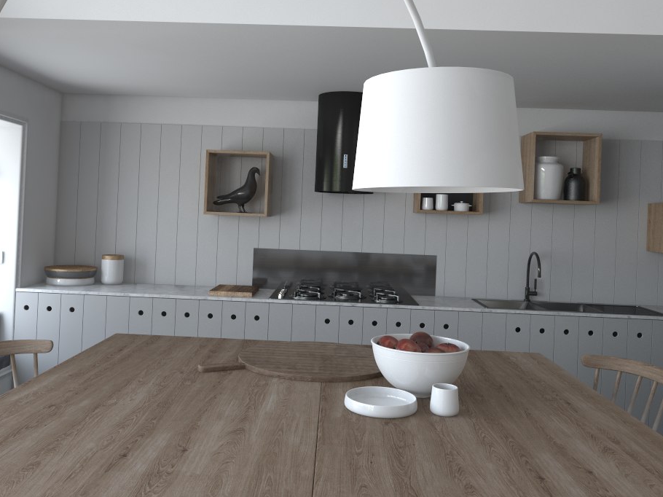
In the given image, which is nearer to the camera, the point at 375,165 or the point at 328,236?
the point at 375,165

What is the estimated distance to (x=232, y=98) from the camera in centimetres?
471

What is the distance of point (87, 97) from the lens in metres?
4.72

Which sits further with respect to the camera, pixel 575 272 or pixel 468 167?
pixel 575 272

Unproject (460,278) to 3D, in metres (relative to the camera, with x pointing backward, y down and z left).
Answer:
(-4.76, 0.21, -0.94)

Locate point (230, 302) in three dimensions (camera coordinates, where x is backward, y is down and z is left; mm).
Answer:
(-4207, 352, 657)

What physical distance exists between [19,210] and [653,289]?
4.46m

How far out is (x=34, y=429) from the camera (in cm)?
162

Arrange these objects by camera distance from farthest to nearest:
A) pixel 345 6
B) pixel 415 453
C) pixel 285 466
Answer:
pixel 345 6
pixel 415 453
pixel 285 466

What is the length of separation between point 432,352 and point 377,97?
32.8 inches

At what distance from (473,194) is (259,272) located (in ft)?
5.46

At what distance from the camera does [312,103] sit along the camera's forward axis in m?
4.71

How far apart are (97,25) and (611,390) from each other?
3701 millimetres

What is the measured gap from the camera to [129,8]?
280cm

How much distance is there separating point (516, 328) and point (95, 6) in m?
3.18

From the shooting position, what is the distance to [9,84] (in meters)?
3.95

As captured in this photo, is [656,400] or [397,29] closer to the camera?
[397,29]

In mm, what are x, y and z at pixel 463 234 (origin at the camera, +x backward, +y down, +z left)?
(-4742, -107, -965)

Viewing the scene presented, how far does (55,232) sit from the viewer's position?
4.76 metres

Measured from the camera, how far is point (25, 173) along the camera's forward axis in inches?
166

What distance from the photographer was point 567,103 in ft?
14.7

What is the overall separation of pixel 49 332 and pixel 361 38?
9.22 feet

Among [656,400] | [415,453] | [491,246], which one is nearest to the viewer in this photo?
[415,453]
